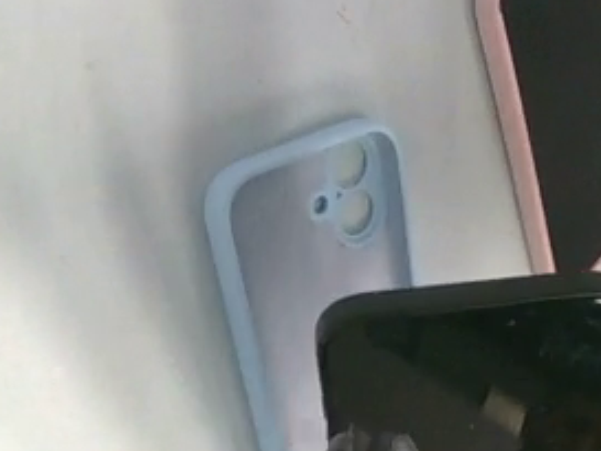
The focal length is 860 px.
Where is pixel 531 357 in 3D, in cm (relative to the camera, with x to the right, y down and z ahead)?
(5.3, 3.0, 19.0)

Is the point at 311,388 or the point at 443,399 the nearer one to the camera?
the point at 443,399

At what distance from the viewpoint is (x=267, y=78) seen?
0.904 feet

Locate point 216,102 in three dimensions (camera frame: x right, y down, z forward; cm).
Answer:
(-2.4, -3.6, 26.6)

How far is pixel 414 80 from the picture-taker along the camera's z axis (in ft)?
1.03

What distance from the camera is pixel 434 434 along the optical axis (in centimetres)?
20.1

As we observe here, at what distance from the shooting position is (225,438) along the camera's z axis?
293 millimetres

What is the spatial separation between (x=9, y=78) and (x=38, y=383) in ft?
0.27

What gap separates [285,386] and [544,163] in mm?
143

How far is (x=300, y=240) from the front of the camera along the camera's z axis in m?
0.30

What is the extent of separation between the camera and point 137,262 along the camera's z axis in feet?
0.85

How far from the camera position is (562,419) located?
20.3 cm

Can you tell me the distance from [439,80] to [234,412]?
0.464 feet

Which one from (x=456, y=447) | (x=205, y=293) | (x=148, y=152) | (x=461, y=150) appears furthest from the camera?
(x=461, y=150)

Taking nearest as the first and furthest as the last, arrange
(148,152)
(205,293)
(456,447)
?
1. (456,447)
2. (148,152)
3. (205,293)

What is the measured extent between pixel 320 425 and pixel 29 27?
0.17m

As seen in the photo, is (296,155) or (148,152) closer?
(148,152)

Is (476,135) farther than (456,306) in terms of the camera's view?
Yes

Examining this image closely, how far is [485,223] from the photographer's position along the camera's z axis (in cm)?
35.7

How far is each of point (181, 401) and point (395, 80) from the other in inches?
5.21

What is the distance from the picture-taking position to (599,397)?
199 mm

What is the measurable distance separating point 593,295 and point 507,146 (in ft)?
0.58

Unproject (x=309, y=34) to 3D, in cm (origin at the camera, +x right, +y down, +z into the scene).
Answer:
(0.3, -5.9, 28.2)
